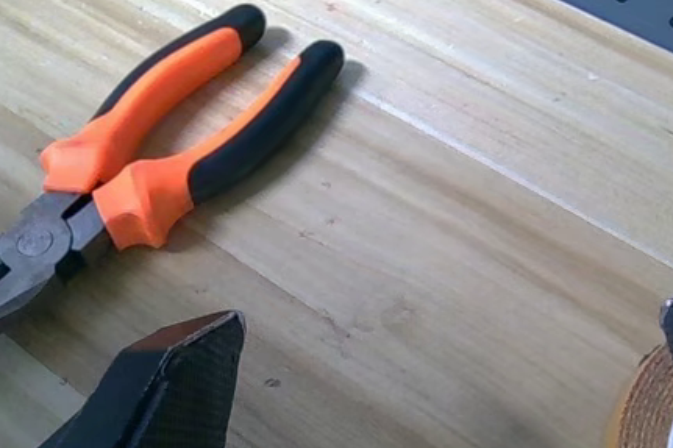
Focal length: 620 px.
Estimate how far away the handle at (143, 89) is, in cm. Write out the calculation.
Actual span ≈ 1.6 cm
Edge pixels: (130, 75), (165, 113)
Span in the image = √((165 − 130)² + (113 − 75)²) = 52 px
Distance from the camera = focal length × actual span ÷ span in the image = 620 × 1.6 ÷ 52 = 19.1 cm
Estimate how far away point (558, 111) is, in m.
0.235
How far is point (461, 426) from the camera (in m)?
0.165
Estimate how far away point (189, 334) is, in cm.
8.2
